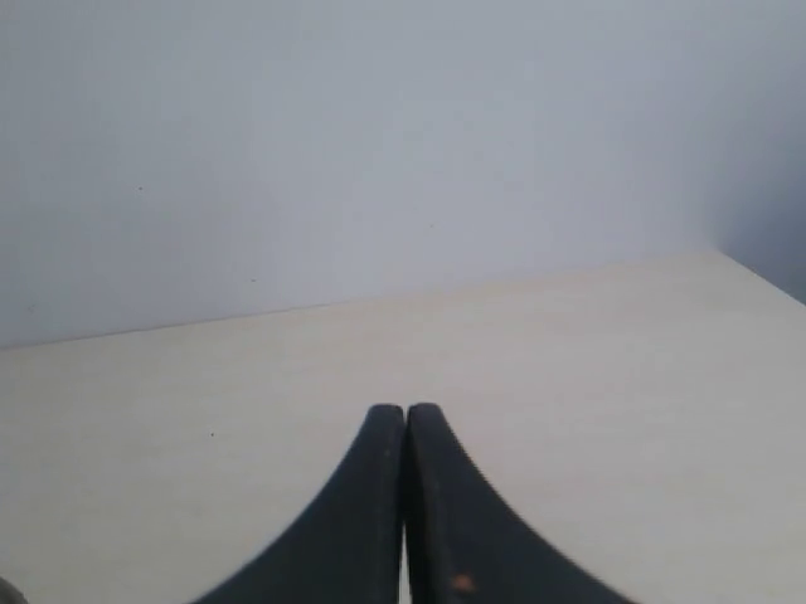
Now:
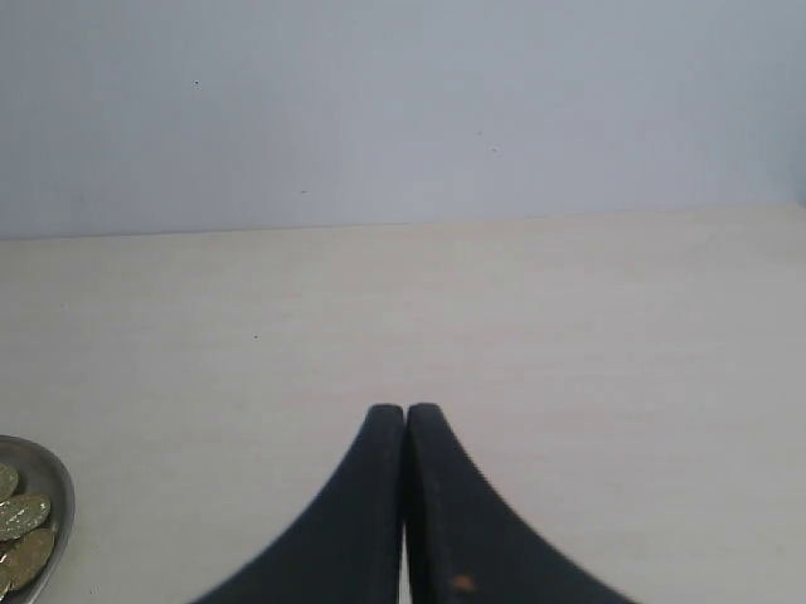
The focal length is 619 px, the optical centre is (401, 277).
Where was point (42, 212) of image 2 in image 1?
out of view
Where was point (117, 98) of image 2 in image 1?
[61, 211]
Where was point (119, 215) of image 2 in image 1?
[68, 322]
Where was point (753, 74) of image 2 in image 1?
[657, 142]
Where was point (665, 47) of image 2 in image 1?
[575, 125]
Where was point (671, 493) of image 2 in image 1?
[618, 556]
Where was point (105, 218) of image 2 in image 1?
[54, 326]
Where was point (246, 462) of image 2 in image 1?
[207, 573]
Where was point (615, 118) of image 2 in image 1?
[539, 191]
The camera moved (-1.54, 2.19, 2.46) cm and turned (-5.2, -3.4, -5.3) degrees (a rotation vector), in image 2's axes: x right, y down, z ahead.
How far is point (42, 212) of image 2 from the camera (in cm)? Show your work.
In image 1: out of view, so can't triangulate
Depth ≈ 69.4 cm
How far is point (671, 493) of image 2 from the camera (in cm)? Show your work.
In image 1: (618, 556)
Lens distortion: small
Without the rotation = (618, 556) rotated by (5.2, 3.4, 5.3) degrees = (627, 516)
Shift in x = 627 - 671 = -44 px
Pixels from centre = 627 - 401 = 226 px
Depth = (focal length × move right - pixels from centre × move ahead) / shift = (619 × (-1.54) - 226 × 2.46) / (-44) = (-953.26 - 555.96) / (-44) = -1509.22 / (-44) = 34.3 cm
